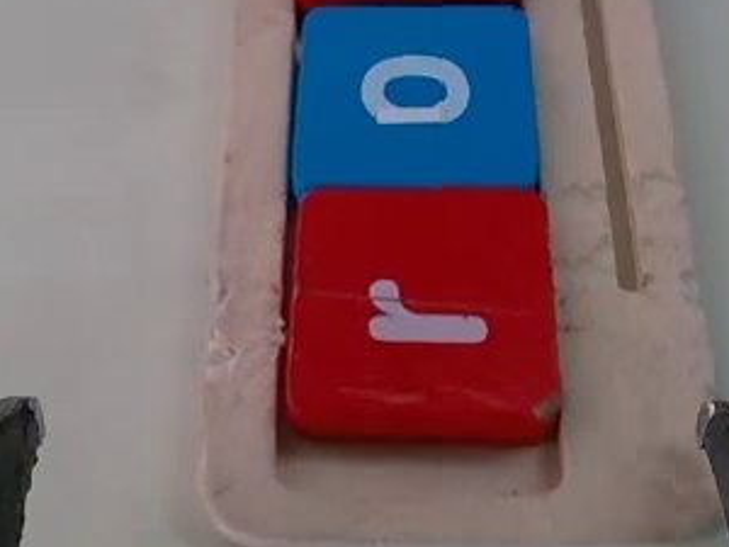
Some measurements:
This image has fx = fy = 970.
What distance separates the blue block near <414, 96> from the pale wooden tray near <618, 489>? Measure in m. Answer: about 0.059 m
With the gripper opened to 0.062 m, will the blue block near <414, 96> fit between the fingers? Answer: yep
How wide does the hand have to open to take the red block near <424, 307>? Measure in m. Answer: about 0.032 m
